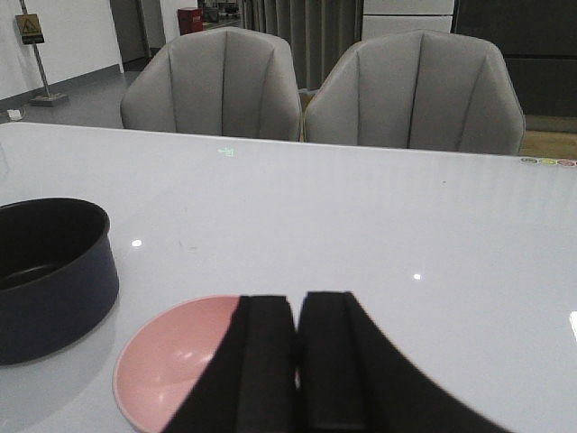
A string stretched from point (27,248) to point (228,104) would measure 0.794 meters.
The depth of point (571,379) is 0.375 meters.
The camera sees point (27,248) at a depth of 0.512 meters.
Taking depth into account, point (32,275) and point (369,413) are 0.534 meters apart.
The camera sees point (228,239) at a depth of 0.582 meters.
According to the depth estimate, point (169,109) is 1.215 meters from the camera.
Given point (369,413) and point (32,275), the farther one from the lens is point (32,275).
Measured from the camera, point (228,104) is 1.222 meters away.
